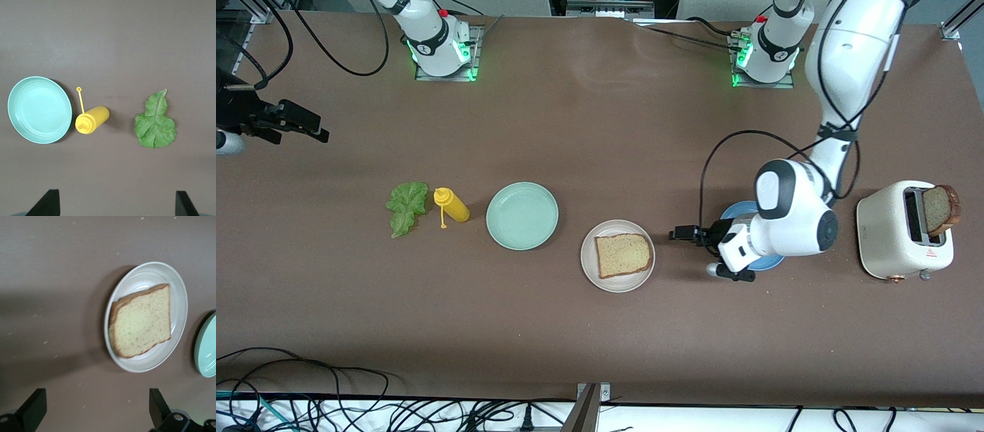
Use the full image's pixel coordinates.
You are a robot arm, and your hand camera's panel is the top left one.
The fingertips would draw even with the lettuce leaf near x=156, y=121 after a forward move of 0.39 meters.
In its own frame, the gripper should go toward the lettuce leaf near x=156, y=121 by 0.08 meters to the right and 0.02 meters up.
